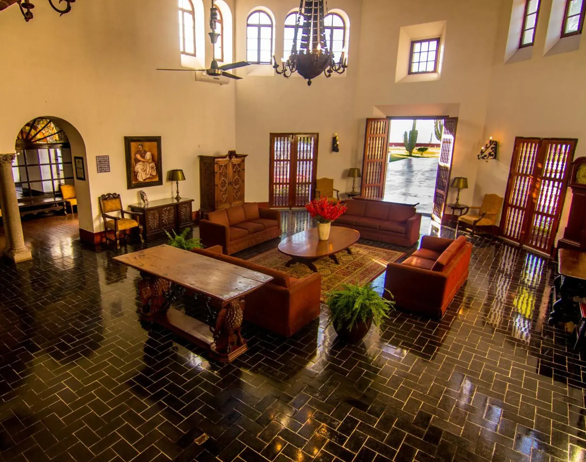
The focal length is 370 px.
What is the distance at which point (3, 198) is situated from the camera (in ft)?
25.4

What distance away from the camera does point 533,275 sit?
7978mm

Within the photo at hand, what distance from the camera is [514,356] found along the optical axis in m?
5.10

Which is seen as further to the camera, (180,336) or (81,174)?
(81,174)

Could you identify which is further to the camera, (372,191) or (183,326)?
(372,191)

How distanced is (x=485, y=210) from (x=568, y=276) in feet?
18.8

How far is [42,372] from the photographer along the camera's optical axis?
15.0 feet

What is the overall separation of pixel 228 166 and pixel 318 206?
4.49 meters

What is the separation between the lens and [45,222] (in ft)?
36.9

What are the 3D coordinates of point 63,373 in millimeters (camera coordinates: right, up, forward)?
(-2750, -1707, 4561)

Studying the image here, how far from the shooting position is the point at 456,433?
376cm

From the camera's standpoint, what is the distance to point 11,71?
279 inches

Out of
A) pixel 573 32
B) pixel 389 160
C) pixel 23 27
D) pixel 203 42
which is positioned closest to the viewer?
pixel 23 27

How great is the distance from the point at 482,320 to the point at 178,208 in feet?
26.0

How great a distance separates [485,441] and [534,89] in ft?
29.6

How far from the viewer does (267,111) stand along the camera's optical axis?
491 inches

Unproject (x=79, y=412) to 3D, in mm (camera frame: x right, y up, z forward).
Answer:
(-2226, -1886, 3964)

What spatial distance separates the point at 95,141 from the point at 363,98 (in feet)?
27.4

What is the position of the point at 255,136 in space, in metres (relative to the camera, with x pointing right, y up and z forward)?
(-1.26, 3.22, 12.66)

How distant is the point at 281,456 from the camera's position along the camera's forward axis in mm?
3468

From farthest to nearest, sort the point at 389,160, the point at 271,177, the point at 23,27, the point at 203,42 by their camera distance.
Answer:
the point at 389,160
the point at 271,177
the point at 203,42
the point at 23,27

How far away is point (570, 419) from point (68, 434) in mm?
5152

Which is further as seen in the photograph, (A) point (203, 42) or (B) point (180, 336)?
(A) point (203, 42)
